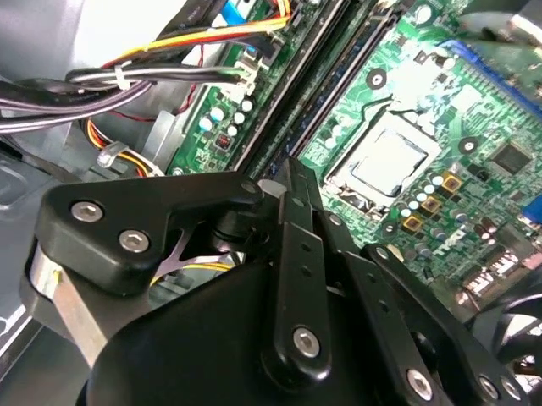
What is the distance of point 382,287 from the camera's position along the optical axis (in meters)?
0.094

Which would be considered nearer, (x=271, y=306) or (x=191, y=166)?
(x=271, y=306)

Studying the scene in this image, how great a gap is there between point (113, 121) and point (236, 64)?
0.105 metres

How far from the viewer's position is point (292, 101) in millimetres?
196

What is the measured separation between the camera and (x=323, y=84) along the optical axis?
192 millimetres

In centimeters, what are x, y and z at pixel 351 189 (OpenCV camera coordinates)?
(5.5, -0.7, 22.7)

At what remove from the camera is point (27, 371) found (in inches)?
7.29

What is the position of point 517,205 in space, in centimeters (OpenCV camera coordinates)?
(17.2, 0.3, 23.1)

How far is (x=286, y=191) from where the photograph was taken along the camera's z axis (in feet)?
0.422

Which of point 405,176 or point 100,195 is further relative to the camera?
point 405,176

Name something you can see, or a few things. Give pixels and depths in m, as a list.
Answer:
- green motherboard [475, 169]: 0.217 m
- square silver processor socket [386, 160]: 0.213 m

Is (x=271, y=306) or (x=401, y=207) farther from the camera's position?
(x=401, y=207)

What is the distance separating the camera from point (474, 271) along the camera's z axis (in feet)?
0.846

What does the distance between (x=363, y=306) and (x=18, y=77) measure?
0.840 ft

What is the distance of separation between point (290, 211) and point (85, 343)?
0.230 ft

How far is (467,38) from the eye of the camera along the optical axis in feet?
0.543

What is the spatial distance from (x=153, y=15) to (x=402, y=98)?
15.6 centimetres

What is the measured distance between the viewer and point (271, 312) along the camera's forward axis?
0.231ft
